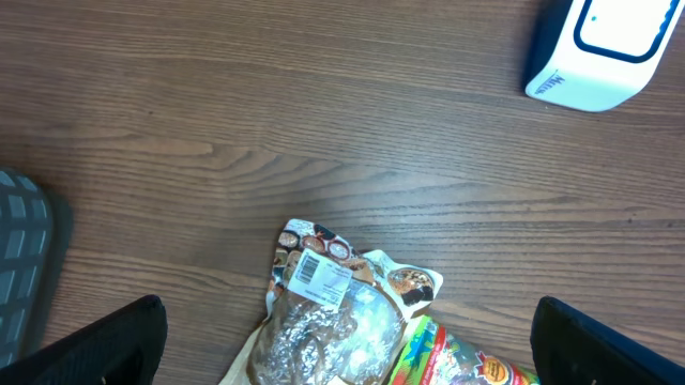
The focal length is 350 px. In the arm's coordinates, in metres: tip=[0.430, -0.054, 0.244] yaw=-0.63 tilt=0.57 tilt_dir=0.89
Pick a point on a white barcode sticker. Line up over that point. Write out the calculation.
White barcode sticker: at (319, 281)
Spot straight below the gripper: (335, 257)
Gap right in the picture: about -0.015 m
Gap up in the picture: about -0.021 m
Picture right, in the arm's axes = (cos(yaw), sin(yaw)) = (cos(-0.63), sin(-0.63)) = (0.808, -0.589)
Picture up, in the arm's axes = (-sin(yaw), cos(yaw)) = (0.589, 0.808)
Move = gap right * picture right + gap up * picture up = -0.015 * (0.808, -0.589) + (-0.021) * (0.589, 0.808) = (-0.024, -0.008) m
Goal = tip + move = (0.430, -0.054) + (-0.024, -0.008) = (0.406, -0.062) m
Distance to move = sqrt((-0.024)^2 + (-0.008)^2) = 0.025 m
Lined up before moving (within 0.02 m)? 0.025 >= 0.02, so no
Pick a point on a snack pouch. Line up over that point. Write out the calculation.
Snack pouch: at (350, 298)
Spot straight below the gripper: (335, 257)
Gap right in the picture: about 0.013 m
Gap up in the picture: about -0.035 m
Picture right, in the arm's axes = (cos(yaw), sin(yaw)) = (cos(-0.63), sin(-0.63)) = (0.808, -0.589)
Picture up, in the arm's axes = (-sin(yaw), cos(yaw)) = (0.589, 0.808)
Move = gap right * picture right + gap up * picture up = 0.013 * (0.808, -0.589) + (-0.035) * (0.589, 0.808) = (-0.010, -0.036) m
Goal = tip + move = (0.430, -0.054) + (-0.010, -0.036) = (0.420, -0.090) m
Distance to move = sqrt((-0.010)^2 + (-0.036)^2) = 0.037 m
Lined up before moving (within 0.02 m)? 0.037 >= 0.02, so no
